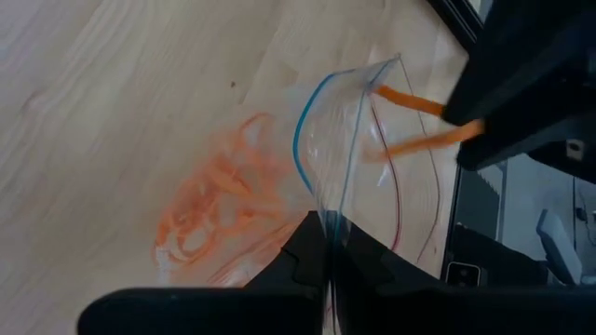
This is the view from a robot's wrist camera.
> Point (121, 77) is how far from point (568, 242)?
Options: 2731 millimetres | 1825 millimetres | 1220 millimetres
1220 millimetres
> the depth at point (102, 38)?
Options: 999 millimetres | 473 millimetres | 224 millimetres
224 millimetres
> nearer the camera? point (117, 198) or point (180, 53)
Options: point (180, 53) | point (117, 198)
point (117, 198)
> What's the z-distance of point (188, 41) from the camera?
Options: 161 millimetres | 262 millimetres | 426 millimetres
262 millimetres
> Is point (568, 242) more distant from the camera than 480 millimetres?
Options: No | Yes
Yes
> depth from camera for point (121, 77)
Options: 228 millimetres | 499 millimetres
228 millimetres
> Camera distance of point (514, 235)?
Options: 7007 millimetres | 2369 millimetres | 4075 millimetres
2369 millimetres
